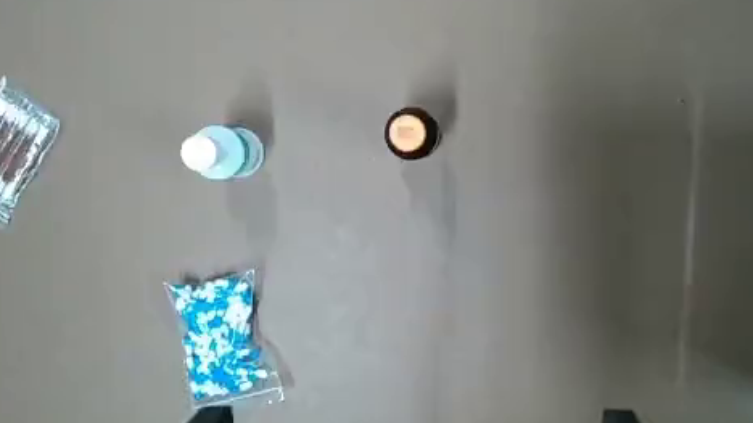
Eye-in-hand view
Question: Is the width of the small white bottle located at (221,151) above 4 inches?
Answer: no

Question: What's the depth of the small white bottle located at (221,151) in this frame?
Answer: approximately 517 millimetres

